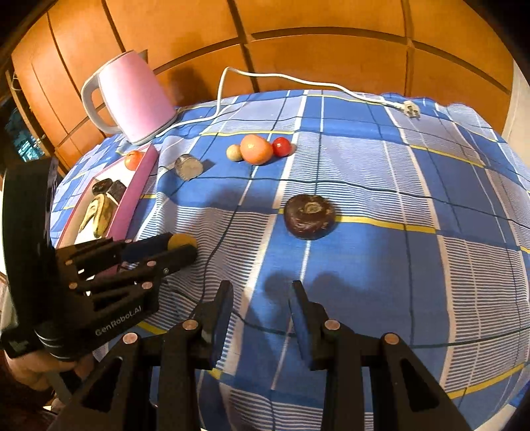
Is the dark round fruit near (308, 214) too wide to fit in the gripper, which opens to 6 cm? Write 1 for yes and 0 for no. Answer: 0
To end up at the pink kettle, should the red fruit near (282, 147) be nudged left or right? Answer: Left
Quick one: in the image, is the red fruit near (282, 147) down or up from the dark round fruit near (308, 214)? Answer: Up
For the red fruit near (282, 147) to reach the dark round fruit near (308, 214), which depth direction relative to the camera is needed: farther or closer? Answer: Closer
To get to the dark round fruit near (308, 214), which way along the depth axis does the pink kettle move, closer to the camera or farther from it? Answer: Closer
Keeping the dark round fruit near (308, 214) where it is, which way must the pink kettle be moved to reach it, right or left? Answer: Right
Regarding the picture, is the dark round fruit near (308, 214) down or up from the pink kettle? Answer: Down
